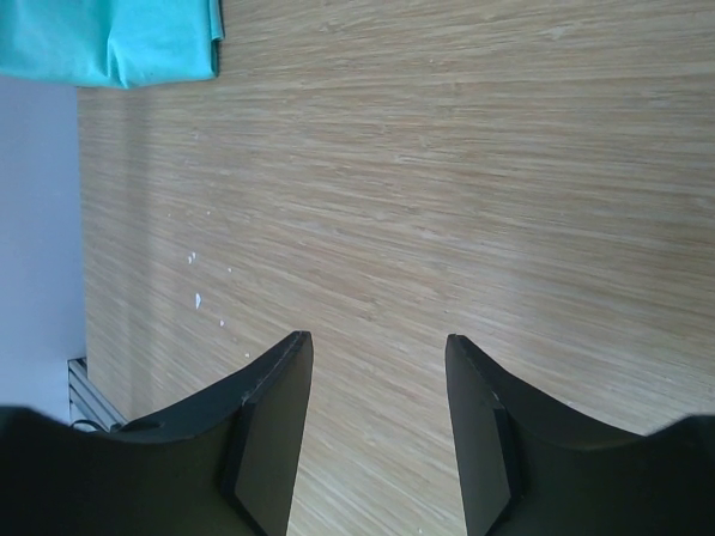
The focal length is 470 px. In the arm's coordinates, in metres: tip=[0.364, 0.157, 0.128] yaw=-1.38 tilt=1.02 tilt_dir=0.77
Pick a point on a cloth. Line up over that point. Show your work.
Cloth: at (80, 42)
Going straight down, the gripper lands at: (530, 310)
Gap right in the image ≈ -0.390 m
Gap up in the image ≈ 0.213 m
Image right, in the arm's axes = (cos(yaw), sin(yaw)) = (cos(-1.38), sin(-1.38)) = (0.190, -0.982)
Image up, in the arm's axes = (-sin(yaw), cos(yaw)) = (0.982, 0.190)
Move = gap right × image right + gap up × image up = -0.390 × (0.190, -0.982) + 0.213 × (0.982, 0.190) = (0.135, 0.423) m
New position = tip + move = (0.364, 0.157) + (0.135, 0.423) = (0.499, 0.580) m
Distance to move = √(0.135² + 0.423²) = 0.444 m
Already lined up (within 0.02 m)? 0.444 ≥ 0.02, so no
